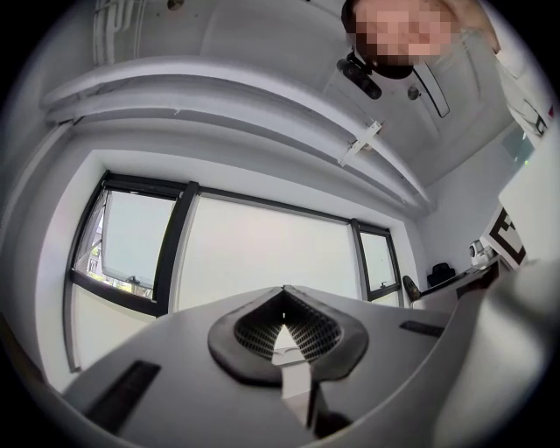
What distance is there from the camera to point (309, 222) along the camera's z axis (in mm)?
1270

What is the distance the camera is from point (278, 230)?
1.099 metres

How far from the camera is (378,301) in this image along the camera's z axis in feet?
3.925

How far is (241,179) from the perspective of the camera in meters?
0.890

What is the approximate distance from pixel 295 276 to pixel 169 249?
89.4cm

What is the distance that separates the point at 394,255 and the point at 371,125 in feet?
5.987

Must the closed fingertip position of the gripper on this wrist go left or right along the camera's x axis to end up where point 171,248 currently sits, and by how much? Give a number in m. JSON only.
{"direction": "left", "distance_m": 0.678}

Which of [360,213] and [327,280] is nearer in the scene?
[327,280]

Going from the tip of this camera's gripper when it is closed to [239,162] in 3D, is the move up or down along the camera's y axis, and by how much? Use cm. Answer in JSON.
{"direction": "up", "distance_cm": 45.6}

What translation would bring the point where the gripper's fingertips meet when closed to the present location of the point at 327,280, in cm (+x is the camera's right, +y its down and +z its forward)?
(40.3, 45.7, 97.8)

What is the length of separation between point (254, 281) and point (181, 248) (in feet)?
1.736

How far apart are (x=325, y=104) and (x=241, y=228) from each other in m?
0.992

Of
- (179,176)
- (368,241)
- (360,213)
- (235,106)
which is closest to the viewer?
(235,106)

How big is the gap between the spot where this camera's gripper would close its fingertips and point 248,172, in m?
0.848

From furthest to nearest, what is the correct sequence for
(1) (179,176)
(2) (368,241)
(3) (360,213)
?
(2) (368,241) → (3) (360,213) → (1) (179,176)

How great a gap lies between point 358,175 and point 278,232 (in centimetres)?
94.6

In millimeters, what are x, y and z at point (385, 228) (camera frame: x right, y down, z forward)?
(1619, 87, 1751)

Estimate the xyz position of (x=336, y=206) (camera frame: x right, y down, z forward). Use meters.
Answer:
(0.533, -0.159, 1.223)

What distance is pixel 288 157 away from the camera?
100.3 centimetres

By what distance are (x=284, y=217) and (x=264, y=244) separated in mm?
322

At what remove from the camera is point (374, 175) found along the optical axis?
3.535 ft

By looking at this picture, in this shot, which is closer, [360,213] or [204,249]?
[204,249]

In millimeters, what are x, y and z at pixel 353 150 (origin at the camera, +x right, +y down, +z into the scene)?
(540, -547, 854)

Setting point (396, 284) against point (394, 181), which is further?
point (396, 284)

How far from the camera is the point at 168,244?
2.157ft

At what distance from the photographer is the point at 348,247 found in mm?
1358

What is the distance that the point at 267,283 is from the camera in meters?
0.886
